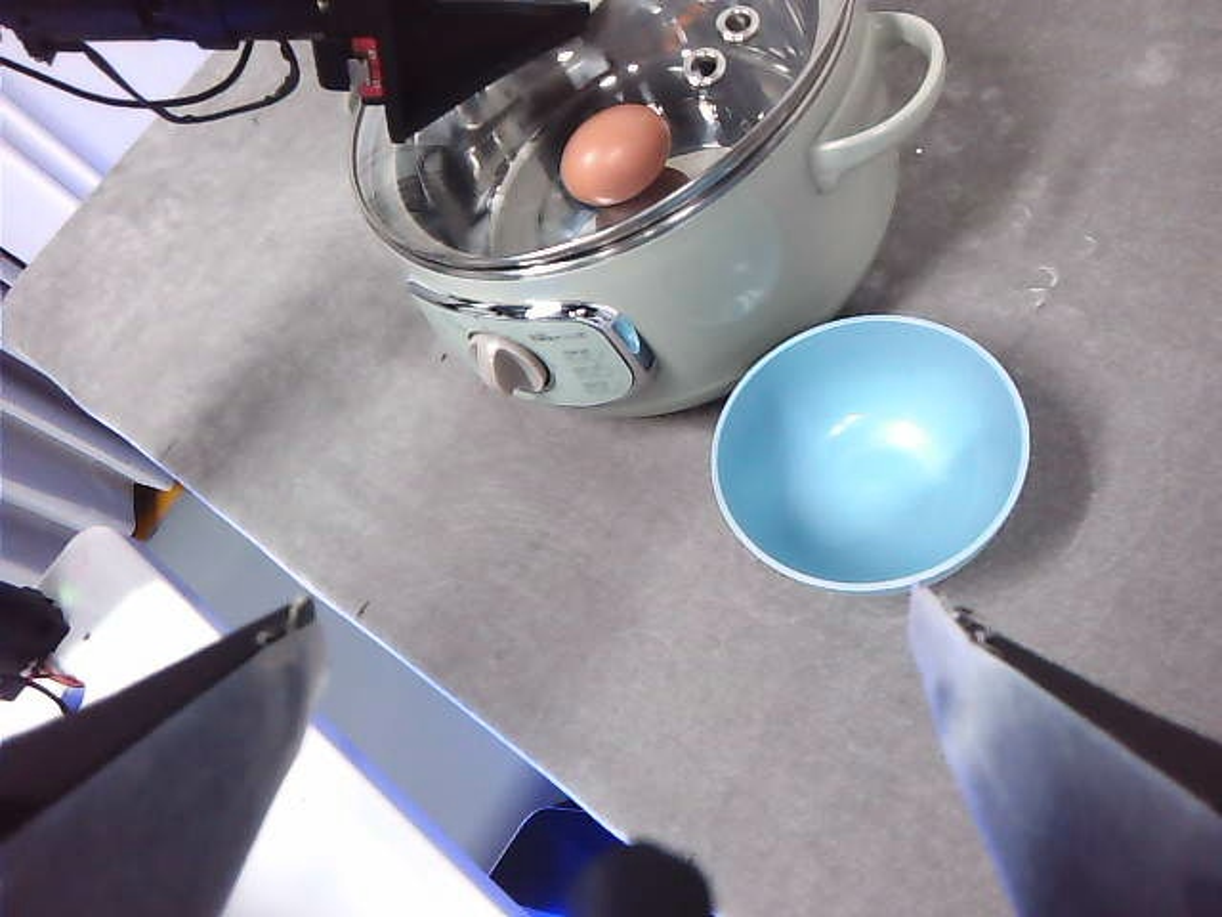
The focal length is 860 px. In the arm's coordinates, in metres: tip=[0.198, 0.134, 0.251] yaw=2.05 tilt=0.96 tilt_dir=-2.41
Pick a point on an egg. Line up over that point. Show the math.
Egg: at (615, 155)
Where the gripper would land: (828, 839)
Gap right in the picture ≈ -0.058 m
Gap up in the picture ≈ 0.295 m
Picture right, in the arm's axes = (cos(yaw), sin(yaw)) = (cos(2.05), sin(2.05)) = (-0.461, 0.887)
Picture up, in the arm's axes = (-sin(yaw), cos(yaw)) = (-0.887, -0.461)
Move = gap right · picture right + gap up · picture up = -0.058 · (-0.461, 0.887) + 0.295 · (-0.887, -0.461) = (-0.235, -0.187) m
New position = tip + move = (0.198, 0.134) + (-0.235, -0.187) = (-0.037, -0.053) m
Length of the move = √((-0.235)² + (-0.187)²) = 0.300 m
Lined up before moving (within 0.02 m)? 0.300 ≥ 0.02, so no
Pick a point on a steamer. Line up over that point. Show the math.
Steamer: at (728, 289)
Where the gripper would land: (828, 839)
Gap right in the picture ≈ -0.006 m
Gap up in the picture ≈ 0.192 m
Picture right, in the arm's axes = (cos(yaw), sin(yaw)) = (cos(2.05), sin(2.05)) = (-0.461, 0.887)
Picture up, in the arm's axes = (-sin(yaw), cos(yaw)) = (-0.887, -0.461)
Move = gap right · picture right + gap up · picture up = -0.006 · (-0.461, 0.887) + 0.192 · (-0.887, -0.461) = (-0.168, -0.094) m
New position = tip + move = (0.198, 0.134) + (-0.168, -0.094) = (0.030, 0.040) m
Length of the move = √((-0.168)² + (-0.094)²) = 0.193 m
Lined up before moving (within 0.02 m)? 0.193 ≥ 0.02, so no
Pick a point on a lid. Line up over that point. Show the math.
Lid: at (478, 170)
Where the gripper would land: (828, 839)
Gap right in the picture ≈ -0.138 m
Gap up in the picture ≈ 0.321 m
Picture right, in the arm's axes = (cos(yaw), sin(yaw)) = (cos(2.05), sin(2.05)) = (-0.461, 0.887)
Picture up, in the arm's axes = (-sin(yaw), cos(yaw)) = (-0.887, -0.461)
Move = gap right · picture right + gap up · picture up = -0.138 · (-0.461, 0.887) + 0.321 · (-0.887, -0.461) = (-0.221, -0.270) m
New position = tip + move = (0.198, 0.134) + (-0.221, -0.270) = (-0.023, -0.136) m
Length of the move = √((-0.221)² + (-0.270)²) = 0.349 m
Lined up before moving (within 0.02 m)? 0.349 ≥ 0.02, so no
